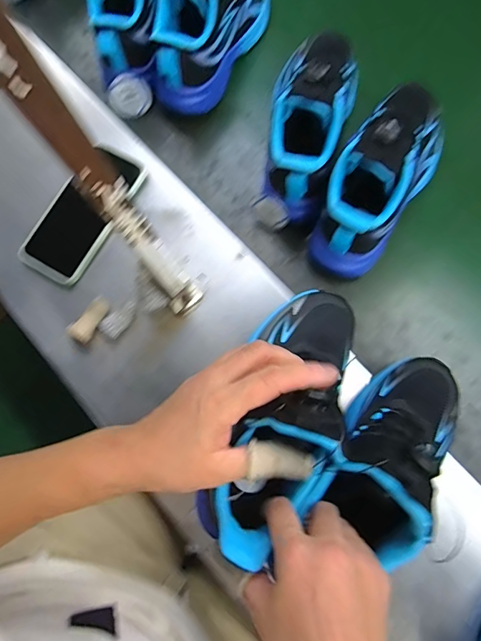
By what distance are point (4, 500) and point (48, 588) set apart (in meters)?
0.131

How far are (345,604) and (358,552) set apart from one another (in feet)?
0.115

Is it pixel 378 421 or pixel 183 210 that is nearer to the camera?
pixel 378 421

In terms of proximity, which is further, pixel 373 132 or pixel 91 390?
pixel 91 390

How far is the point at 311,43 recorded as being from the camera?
1.575 ft

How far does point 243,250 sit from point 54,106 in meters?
0.293

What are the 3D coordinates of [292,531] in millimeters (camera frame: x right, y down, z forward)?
(33, 134, 261)

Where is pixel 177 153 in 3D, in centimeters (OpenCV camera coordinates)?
(-7.9, -20.9, 51.6)

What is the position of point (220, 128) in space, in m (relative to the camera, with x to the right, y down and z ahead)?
(-0.026, -0.244, 0.524)

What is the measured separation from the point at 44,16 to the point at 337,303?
0.583 m

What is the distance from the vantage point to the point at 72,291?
463 mm

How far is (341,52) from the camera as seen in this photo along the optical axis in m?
0.455

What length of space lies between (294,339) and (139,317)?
6.90 inches

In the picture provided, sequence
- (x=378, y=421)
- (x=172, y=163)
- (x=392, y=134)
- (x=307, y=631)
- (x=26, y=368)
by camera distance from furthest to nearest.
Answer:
(x=26, y=368), (x=172, y=163), (x=392, y=134), (x=378, y=421), (x=307, y=631)

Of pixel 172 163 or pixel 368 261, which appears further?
pixel 172 163

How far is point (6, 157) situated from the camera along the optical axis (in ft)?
1.668

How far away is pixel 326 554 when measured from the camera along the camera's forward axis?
0.247 m

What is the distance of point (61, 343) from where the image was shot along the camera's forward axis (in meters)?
0.448

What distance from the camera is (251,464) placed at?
264mm

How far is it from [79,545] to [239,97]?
0.546 m

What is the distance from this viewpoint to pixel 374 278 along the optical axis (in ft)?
1.513

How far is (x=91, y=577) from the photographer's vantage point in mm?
352

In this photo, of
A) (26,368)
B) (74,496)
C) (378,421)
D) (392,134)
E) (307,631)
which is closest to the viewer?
(307,631)
